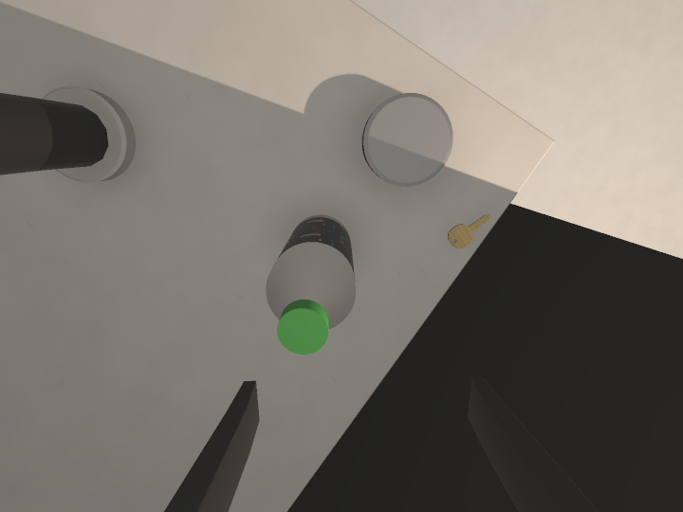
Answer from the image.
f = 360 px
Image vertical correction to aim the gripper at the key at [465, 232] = Up
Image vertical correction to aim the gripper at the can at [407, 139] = Up
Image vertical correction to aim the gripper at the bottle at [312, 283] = Up
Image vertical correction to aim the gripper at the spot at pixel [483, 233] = Up
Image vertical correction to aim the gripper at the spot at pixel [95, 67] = Up
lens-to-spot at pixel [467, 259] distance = 16 inches
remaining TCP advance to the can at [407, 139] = 9 inches
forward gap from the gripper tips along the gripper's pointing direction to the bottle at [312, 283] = 3 inches
